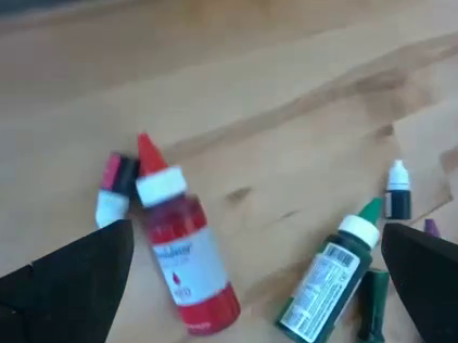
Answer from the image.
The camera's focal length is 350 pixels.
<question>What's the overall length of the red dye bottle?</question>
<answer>Estimated 12 cm.</answer>
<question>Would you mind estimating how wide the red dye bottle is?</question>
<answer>About 3 cm.</answer>
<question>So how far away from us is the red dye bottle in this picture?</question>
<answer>Roughly 19 cm from the viewpoint.</answer>
